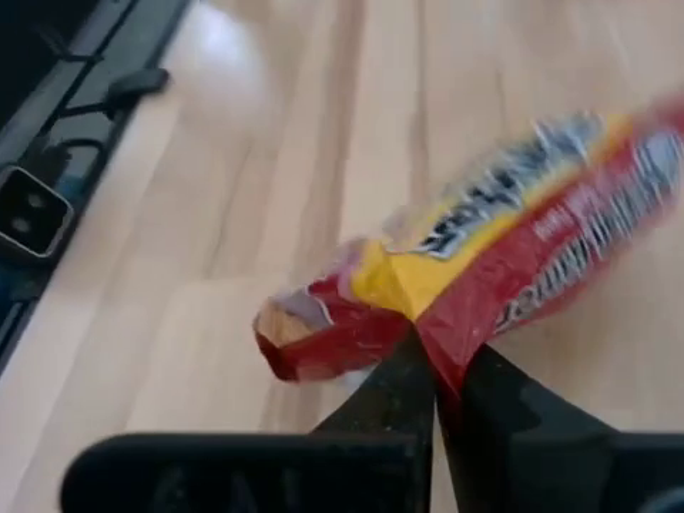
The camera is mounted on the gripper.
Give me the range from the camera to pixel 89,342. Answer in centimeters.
25.2 centimeters from the camera.

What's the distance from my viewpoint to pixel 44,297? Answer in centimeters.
That's 28.4 centimeters.

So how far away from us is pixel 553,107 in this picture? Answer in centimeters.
It's roughly 24.1 centimeters from the lens.

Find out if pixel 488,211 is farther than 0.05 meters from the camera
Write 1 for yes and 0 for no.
1

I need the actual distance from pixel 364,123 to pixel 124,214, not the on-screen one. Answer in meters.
My estimate is 0.162 meters.

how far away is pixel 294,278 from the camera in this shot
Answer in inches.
Its depth is about 9.2 inches.

